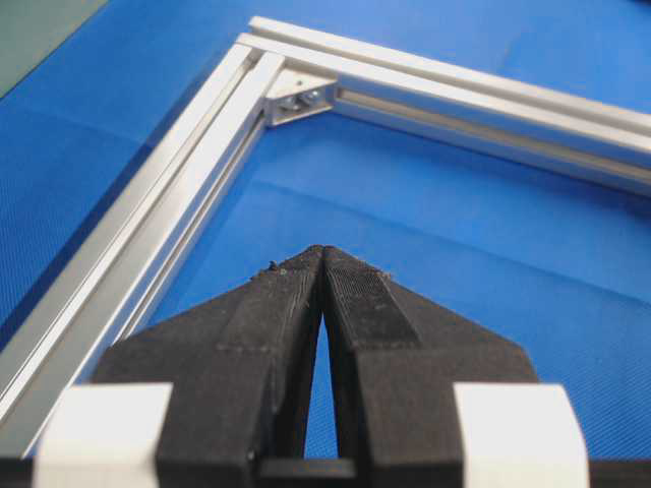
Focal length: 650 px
When you look at this photo, can you tell me which of the two, point 378,283 or point 128,37, is positioned farther away from the camera that took it?
Answer:
point 128,37
Depth estimate for point 195,142, please. Answer in inches. Just the number.
Answer:
11.8
I need to know which is nearer the camera, point 84,247 or point 572,66.
Answer:
point 84,247
Need depth of point 245,84 from the camera. Answer in inches. Just the number.
Answer:
12.7
